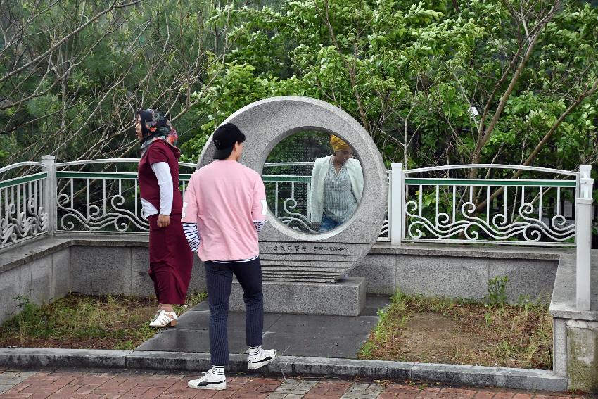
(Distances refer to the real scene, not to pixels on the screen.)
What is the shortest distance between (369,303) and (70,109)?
4627 mm

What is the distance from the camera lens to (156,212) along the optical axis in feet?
25.0

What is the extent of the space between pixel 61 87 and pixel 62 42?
2930 mm

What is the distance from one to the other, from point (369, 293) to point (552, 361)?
281cm

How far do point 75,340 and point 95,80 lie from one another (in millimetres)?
5017

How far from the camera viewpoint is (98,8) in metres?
10.6

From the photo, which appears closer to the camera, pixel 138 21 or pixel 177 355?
pixel 177 355

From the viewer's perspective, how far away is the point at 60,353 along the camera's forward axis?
22.3 feet

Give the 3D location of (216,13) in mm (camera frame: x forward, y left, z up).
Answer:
(10742, 1001, 2258)

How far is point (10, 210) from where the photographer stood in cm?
845

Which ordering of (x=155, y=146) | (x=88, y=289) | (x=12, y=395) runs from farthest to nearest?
(x=88, y=289) → (x=155, y=146) → (x=12, y=395)

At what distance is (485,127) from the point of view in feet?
36.6

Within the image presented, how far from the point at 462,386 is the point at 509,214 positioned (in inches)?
204

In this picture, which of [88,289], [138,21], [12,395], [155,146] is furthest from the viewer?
[138,21]

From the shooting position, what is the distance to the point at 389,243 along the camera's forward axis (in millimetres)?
8953

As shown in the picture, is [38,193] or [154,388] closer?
[154,388]

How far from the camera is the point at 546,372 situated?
6.20m

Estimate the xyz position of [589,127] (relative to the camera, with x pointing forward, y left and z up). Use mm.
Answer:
(9609, -3145, 785)

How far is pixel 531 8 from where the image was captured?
31.8 feet

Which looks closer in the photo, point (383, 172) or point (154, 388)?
point (154, 388)

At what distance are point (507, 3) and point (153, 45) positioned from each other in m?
4.50

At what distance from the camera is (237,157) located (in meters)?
6.28

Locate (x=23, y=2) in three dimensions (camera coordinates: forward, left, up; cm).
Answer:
(1027, 319, 228)
